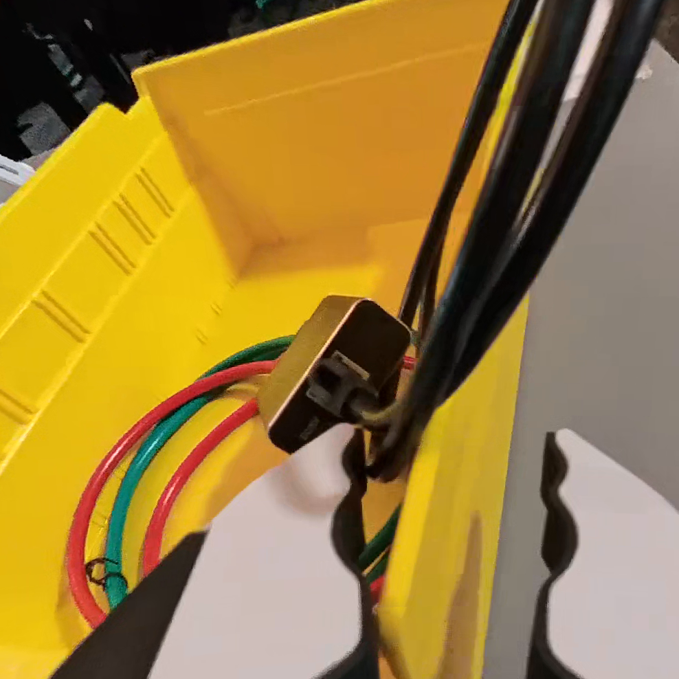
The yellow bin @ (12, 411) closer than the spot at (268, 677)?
no
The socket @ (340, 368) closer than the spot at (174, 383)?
yes
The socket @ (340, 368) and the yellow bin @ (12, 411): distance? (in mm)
141 mm
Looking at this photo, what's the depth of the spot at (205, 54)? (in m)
0.321 m
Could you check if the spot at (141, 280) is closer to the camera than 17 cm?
no
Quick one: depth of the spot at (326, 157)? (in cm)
33.1 cm
